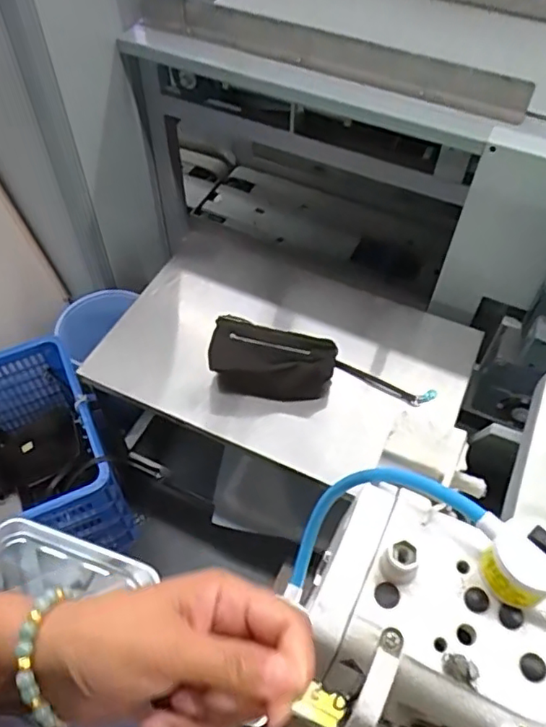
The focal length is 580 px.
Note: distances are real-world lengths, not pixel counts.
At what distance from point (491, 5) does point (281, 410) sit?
999 millimetres

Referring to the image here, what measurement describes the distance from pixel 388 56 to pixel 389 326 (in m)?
0.530

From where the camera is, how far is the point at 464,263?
123.3 centimetres

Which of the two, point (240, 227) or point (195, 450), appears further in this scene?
point (240, 227)

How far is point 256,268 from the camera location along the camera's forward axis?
5.522 feet

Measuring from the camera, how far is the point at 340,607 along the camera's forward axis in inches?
11.40

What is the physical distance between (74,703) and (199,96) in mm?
1318

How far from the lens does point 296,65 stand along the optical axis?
1.145 metres

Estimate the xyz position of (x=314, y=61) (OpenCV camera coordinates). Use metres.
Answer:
(0.083, -0.607, 1.156)

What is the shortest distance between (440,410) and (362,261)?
2.324ft

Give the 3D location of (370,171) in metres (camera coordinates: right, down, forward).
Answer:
(0.233, -0.457, 1.370)

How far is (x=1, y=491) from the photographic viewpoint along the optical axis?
55.37 inches

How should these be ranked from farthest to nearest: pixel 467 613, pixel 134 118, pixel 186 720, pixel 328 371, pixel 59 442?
pixel 134 118 > pixel 59 442 > pixel 328 371 > pixel 467 613 > pixel 186 720

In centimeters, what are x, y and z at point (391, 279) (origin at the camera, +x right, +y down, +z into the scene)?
(34.3, -24.5, 167.3)

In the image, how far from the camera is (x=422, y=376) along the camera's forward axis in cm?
113.3

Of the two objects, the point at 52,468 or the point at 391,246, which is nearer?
the point at 52,468

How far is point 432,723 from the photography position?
0.283 metres

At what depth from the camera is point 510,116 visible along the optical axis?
1.053 meters

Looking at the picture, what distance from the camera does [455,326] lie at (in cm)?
117.7

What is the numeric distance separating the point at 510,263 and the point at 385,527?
105.8 cm

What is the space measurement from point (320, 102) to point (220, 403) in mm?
670

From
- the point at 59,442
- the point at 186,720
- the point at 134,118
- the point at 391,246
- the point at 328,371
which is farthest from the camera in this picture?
the point at 391,246

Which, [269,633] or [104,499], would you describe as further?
[104,499]
